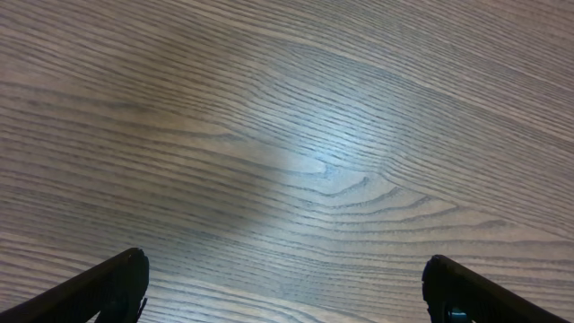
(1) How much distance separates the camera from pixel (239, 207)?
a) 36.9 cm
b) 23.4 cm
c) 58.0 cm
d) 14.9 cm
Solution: b)
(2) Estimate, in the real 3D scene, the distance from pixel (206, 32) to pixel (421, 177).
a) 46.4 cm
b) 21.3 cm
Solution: b)
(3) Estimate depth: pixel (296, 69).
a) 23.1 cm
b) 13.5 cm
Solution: a)
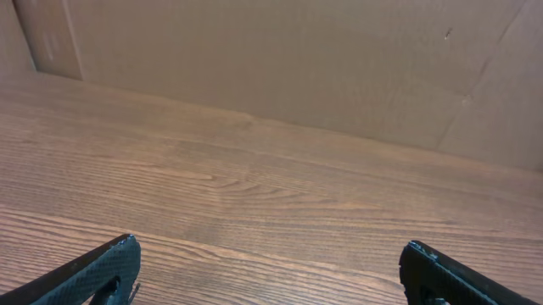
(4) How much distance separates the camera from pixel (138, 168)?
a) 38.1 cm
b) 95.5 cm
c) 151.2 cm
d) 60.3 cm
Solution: a)
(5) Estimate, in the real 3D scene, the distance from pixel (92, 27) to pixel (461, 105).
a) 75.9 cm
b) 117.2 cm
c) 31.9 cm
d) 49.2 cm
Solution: a)
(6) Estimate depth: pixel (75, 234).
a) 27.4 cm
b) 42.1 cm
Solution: a)
